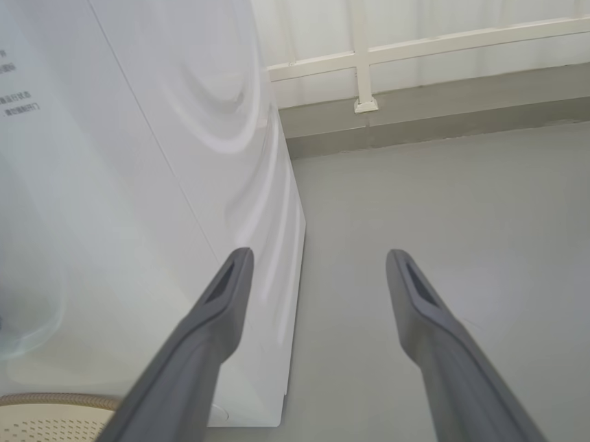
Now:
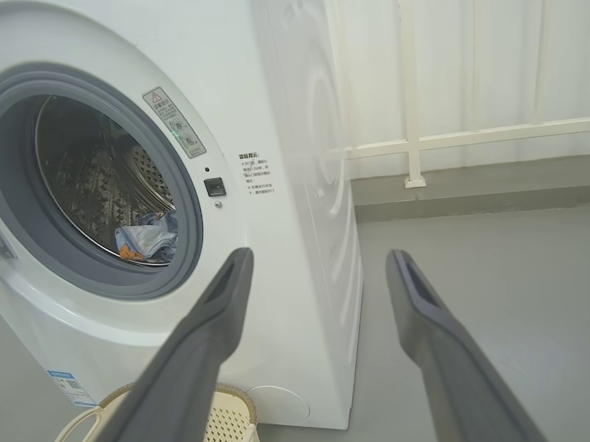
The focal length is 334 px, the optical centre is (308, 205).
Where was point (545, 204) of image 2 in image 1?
[509, 124]
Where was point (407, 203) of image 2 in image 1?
[357, 132]
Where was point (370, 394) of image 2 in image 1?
[309, 371]
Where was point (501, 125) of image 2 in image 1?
[463, 30]
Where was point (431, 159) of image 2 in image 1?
[384, 76]
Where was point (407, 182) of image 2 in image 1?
[357, 106]
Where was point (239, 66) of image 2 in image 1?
out of view
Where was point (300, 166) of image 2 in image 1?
[116, 57]
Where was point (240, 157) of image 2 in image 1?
out of view
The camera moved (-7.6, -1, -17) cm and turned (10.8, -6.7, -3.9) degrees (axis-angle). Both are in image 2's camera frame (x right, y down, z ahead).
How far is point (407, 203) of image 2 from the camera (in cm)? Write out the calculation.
Match in image 1: (357, 132)
Lens distortion: small
Without the rotation = (357, 132) rotated by (-10.8, 6.7, 3.9) degrees = (399, 200)
Shift in x = 399 − 407 = -8 px, too small to triangulate
Depth ≈ 111.8 cm
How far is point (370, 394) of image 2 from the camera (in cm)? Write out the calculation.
Match in image 1: (309, 371)
Lens distortion: small
Without the rotation = (309, 371) rotated by (-10.8, 6.7, 3.9) degrees = (336, 461)
Shift in y = 461 − 394 = 67 px
Pixels from centre = 461 − 205 = 256 px
Depth = (focal length × move down − pixels from centre × move ahead) / shift = (334 × (-1) − 256 × (-17)) / 67 = (-334 − (-4352)) / 67 = 4018 / 67 = 60.0 cm
